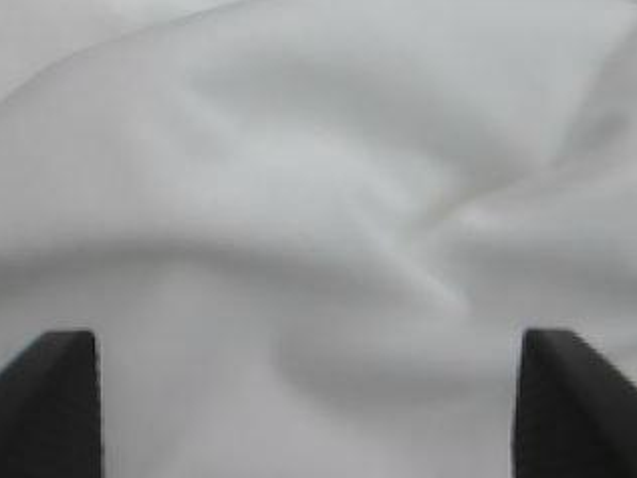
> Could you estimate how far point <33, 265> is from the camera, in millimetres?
181
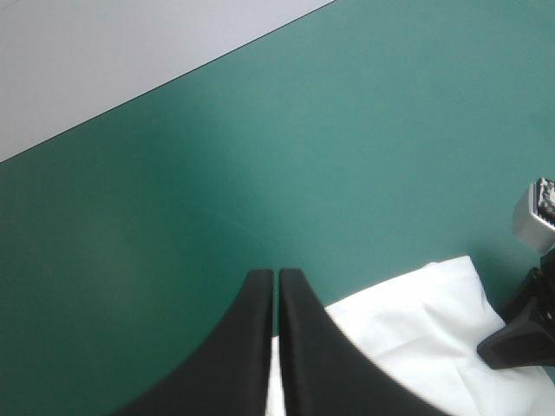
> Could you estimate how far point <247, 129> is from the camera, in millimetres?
533
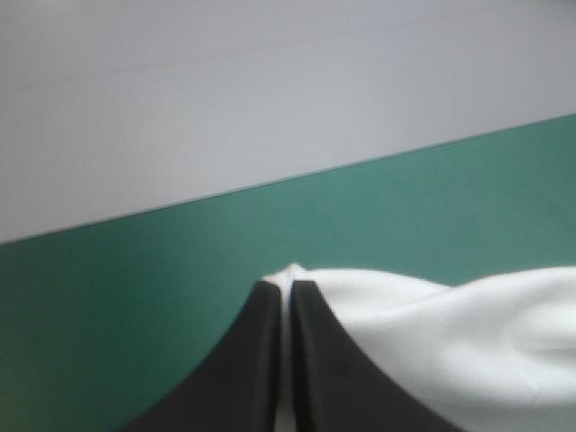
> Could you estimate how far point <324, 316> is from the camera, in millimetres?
97
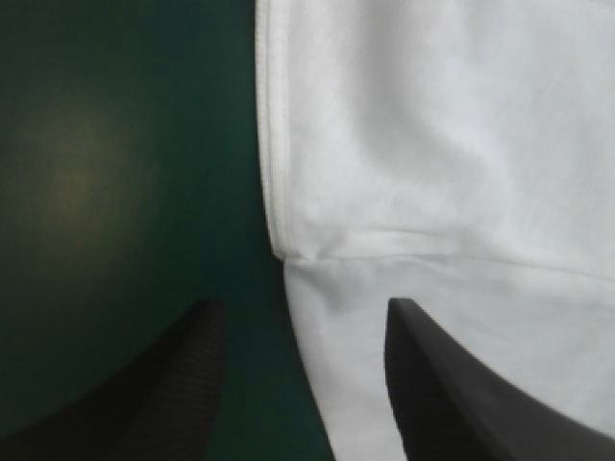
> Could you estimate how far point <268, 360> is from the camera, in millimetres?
172
